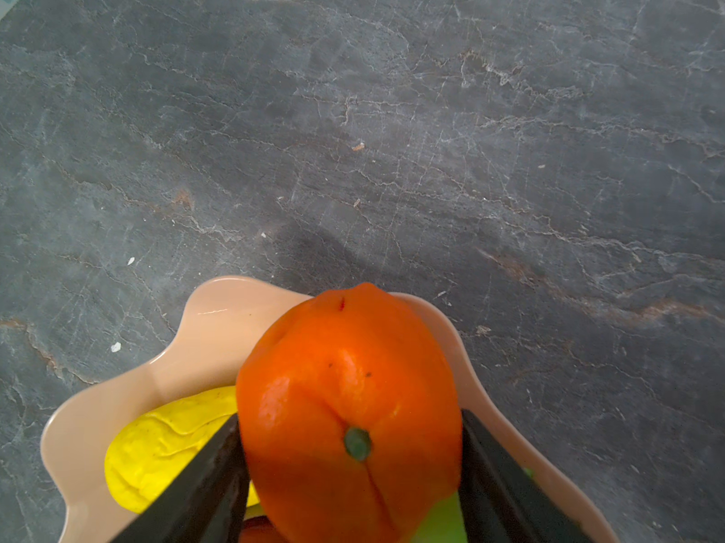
**is point [382, 42] more distant from the lens than the large glossy plastic orange at pixel [349, 399]
Reply YES or NO.**
YES

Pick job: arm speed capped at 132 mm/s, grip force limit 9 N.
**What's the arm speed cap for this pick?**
132 mm/s

**Measure how far point [94, 279] and the large glossy plastic orange at pixel [349, 399] are from each other.**
25.5 cm

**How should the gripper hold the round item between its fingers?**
Keep a light, even grip on both sides so it doesn't get dented or slip out.

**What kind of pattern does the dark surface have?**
marble-like veins and cracks

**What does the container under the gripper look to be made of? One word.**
plastic

**Please tell me the depth of point [227, 316] as seen from the camera.**
15.8 cm

**Of point [549, 473] and point [650, 421], which lies nearer to the camera?**
Point [549, 473]

